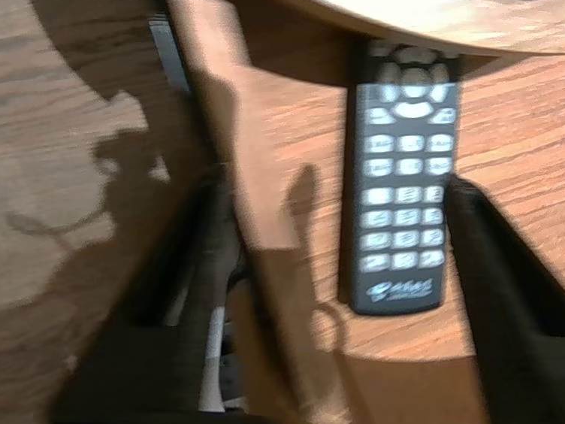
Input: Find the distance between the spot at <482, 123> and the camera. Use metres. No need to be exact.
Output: 0.24 metres.
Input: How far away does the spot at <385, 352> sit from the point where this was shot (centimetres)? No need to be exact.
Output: 25 centimetres.
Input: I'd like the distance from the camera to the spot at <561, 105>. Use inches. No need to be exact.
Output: 10 inches.
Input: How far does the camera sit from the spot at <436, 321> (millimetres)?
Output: 252 millimetres.
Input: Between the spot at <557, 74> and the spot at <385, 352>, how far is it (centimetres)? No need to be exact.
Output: 16 centimetres.
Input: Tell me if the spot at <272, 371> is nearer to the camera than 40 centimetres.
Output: Yes.
